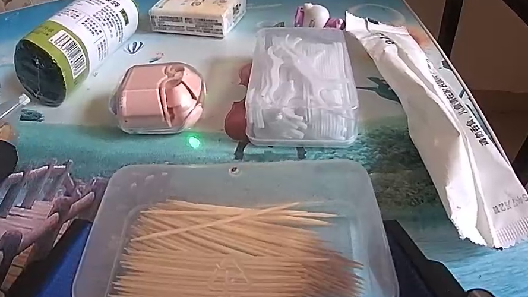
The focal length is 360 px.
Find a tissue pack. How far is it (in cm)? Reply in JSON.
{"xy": [198, 12], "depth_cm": 25.4}
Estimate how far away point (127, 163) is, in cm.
17.3
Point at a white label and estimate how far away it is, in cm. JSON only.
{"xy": [73, 51], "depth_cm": 20.3}
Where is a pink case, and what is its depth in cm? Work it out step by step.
Location: (160, 99)
Endpoints: (111, 98), (205, 98)
Size in the image = 205 − 111 = 94 px
Physical size ≈ 4.7 cm
Depth = focal length × physical size / size in the image = 360 × 4.7 / 94 = 18.0 cm
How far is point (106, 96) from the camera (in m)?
0.220
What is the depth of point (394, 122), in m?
0.177
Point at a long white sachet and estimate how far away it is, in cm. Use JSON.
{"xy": [441, 122], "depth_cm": 14.4}
